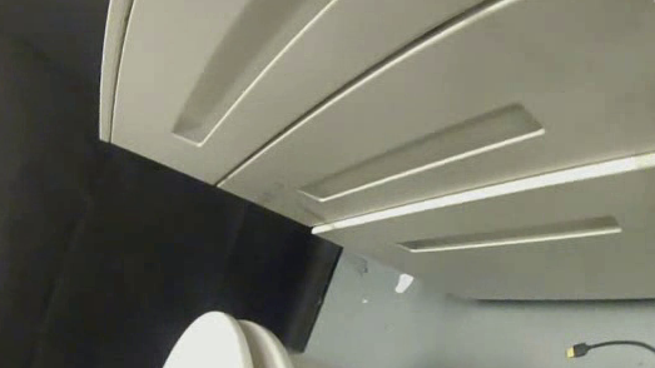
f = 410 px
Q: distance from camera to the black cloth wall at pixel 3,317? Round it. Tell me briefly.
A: Depth: 23 inches.
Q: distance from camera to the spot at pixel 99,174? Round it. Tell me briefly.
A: Depth: 29 inches.
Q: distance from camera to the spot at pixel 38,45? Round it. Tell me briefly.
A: Depth: 25 inches.
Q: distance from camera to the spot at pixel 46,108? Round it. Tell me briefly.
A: Depth: 26 inches.
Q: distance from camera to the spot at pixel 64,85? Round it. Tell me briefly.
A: Depth: 27 inches.
